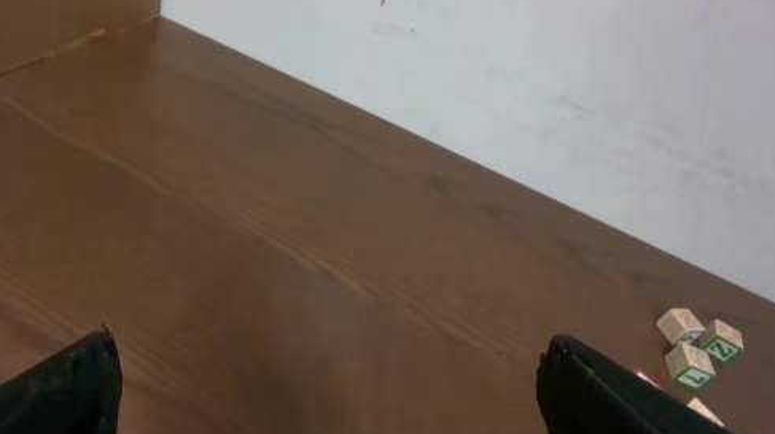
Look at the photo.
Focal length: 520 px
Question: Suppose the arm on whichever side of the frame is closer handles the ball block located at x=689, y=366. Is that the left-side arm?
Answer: no

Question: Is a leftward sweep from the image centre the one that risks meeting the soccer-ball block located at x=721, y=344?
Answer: no

